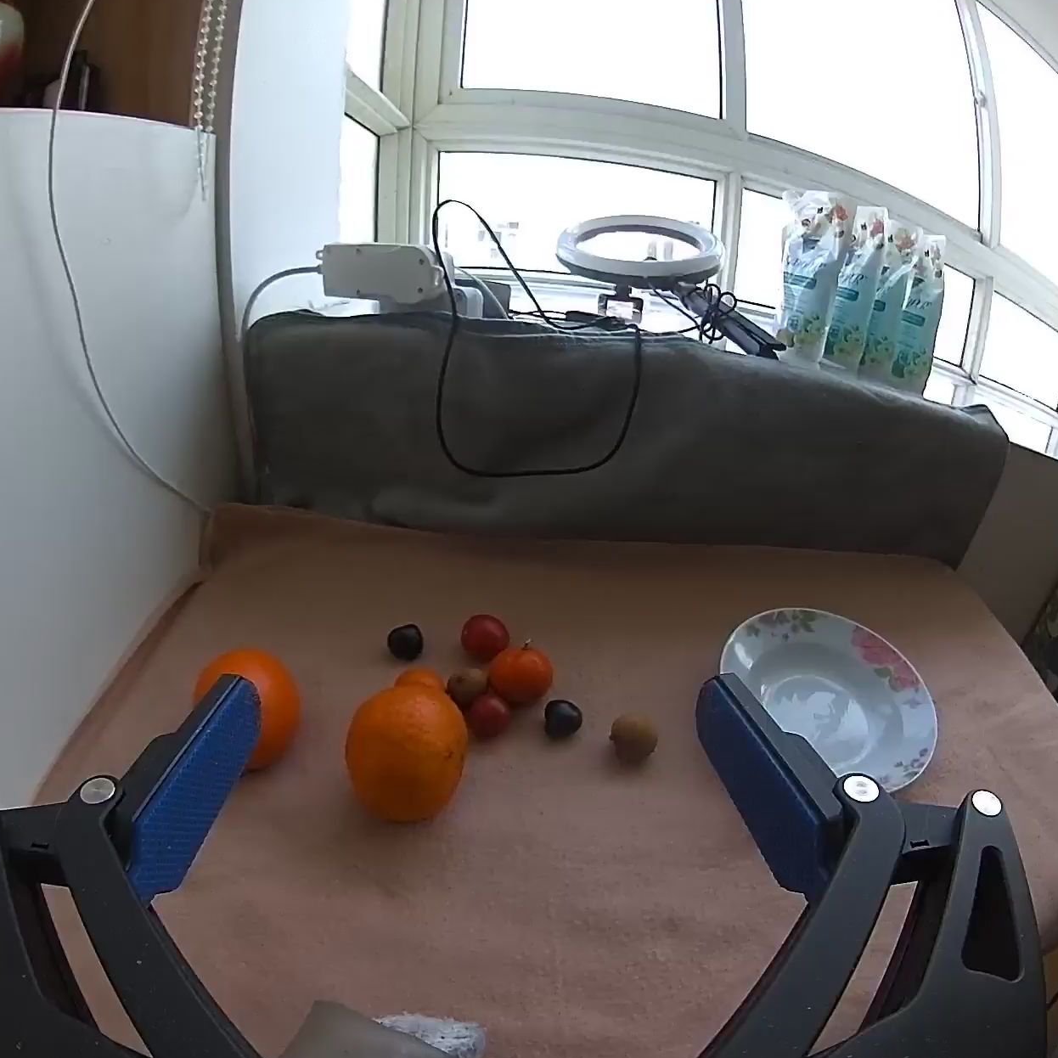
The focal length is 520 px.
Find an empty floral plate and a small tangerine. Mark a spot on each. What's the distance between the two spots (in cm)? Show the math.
Empty floral plate: pixel (827, 697), depth ≈ 31.3 cm
Small tangerine: pixel (521, 672), depth ≈ 31.7 cm
Difference across the image ≈ 23.6 cm
Depth difference = 31.7 - 31.3 = 0.4 cm
Distance = √(difference across the image² + depth difference²) = √(23.6² + 0.4²) = 23.6 cm
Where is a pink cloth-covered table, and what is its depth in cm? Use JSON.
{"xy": [574, 856], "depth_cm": 23.0}
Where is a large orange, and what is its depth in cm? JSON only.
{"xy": [407, 758], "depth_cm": 22.4}
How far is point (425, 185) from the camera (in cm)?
97.2
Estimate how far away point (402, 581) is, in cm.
43.4
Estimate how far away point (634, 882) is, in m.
0.213
